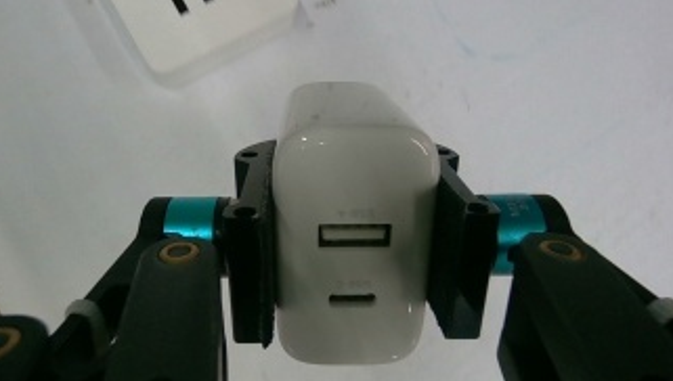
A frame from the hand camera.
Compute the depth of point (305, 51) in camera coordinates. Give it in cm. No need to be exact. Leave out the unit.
26
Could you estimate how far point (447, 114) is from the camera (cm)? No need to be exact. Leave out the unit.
28
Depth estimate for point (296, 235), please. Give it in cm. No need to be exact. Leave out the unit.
9
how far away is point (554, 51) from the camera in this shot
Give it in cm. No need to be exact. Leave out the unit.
30
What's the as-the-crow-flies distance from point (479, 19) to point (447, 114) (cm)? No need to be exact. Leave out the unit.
6
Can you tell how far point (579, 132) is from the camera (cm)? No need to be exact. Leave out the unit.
30
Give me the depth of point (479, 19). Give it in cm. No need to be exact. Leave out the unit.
29
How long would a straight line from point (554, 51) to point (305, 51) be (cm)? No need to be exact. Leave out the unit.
16
